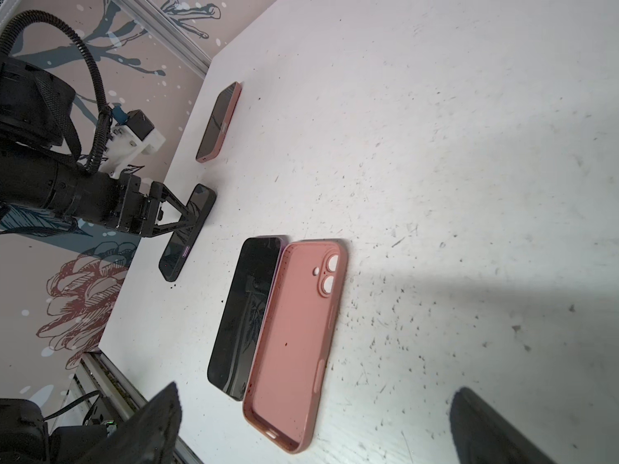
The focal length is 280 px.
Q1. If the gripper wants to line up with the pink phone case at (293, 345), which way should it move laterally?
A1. left

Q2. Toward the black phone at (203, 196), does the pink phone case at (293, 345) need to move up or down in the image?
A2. up

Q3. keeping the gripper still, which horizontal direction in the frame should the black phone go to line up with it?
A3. right

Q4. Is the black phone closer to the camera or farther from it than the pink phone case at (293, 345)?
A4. farther

